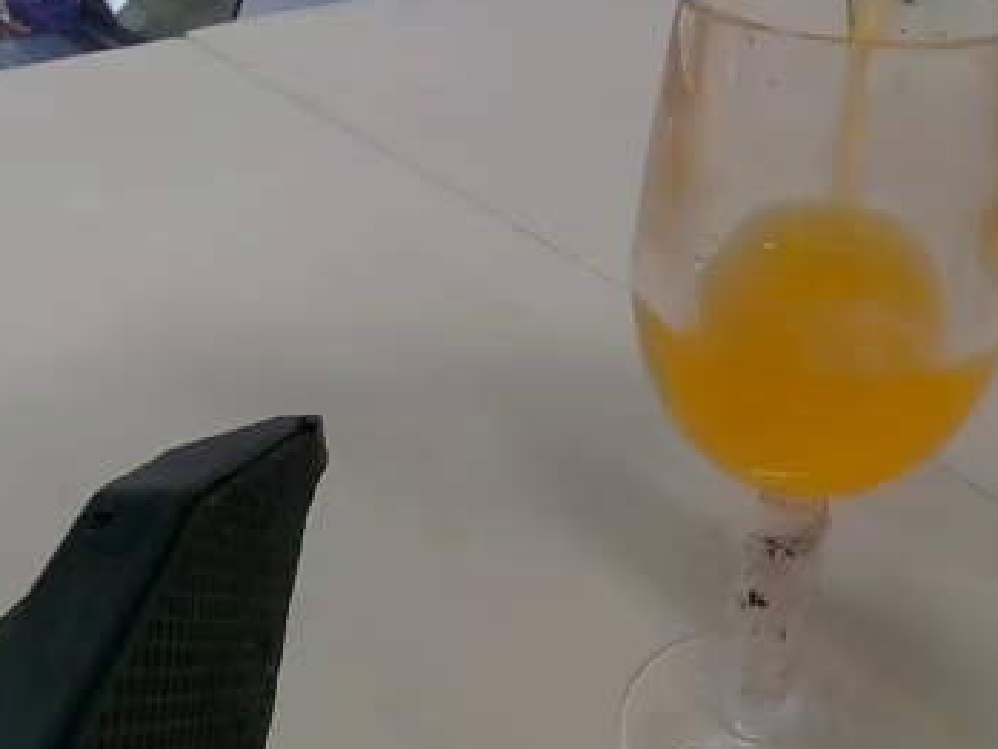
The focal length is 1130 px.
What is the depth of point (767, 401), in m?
0.185
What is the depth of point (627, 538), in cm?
33.7
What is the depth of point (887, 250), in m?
0.174
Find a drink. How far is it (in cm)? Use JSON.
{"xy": [810, 375], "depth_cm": 18.0}
